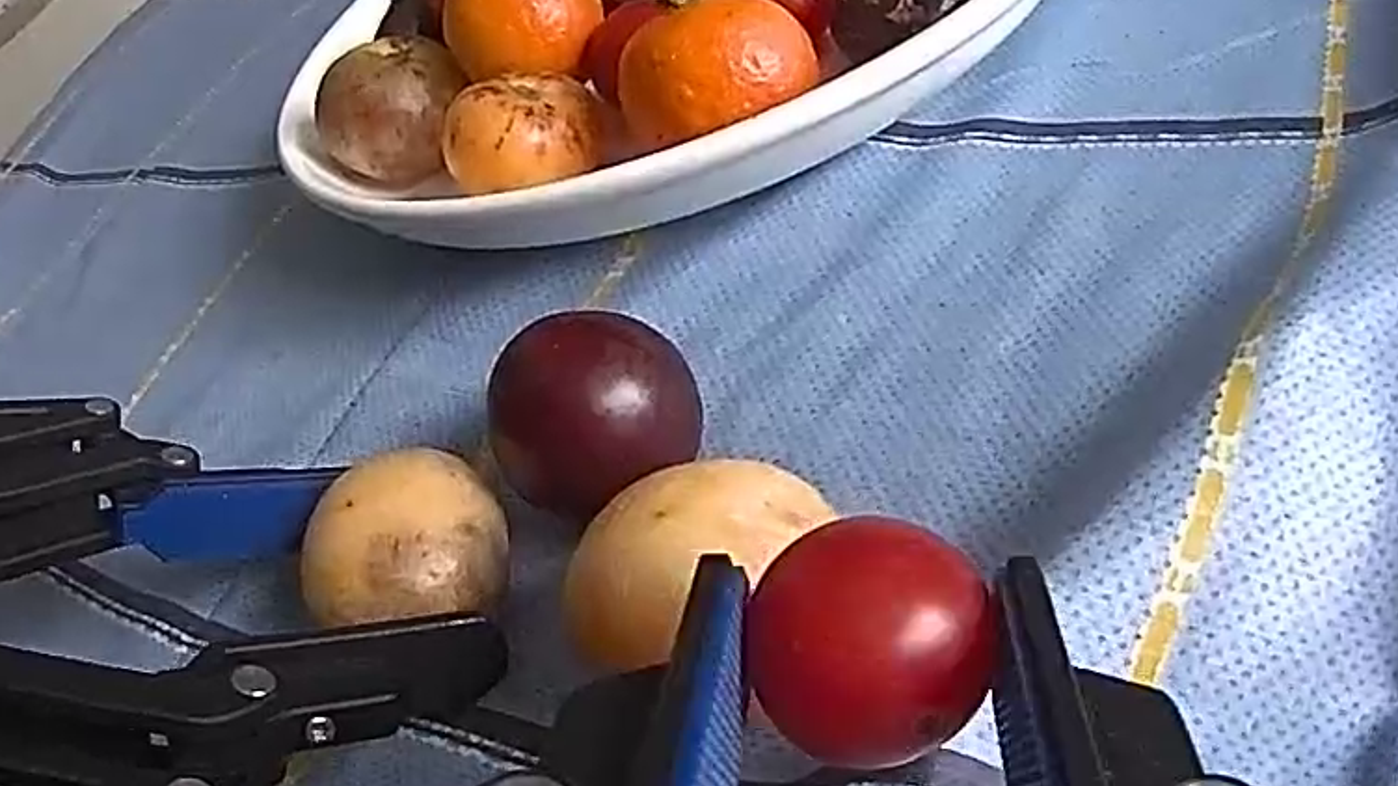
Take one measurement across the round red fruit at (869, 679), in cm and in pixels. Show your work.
True size ≈ 2.7 cm
Endpoints: (869, 516), (869, 768)
Size in pixels = 768 - 516 = 252 px
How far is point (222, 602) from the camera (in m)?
0.221
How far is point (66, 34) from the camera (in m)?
1.246
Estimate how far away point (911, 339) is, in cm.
22.6
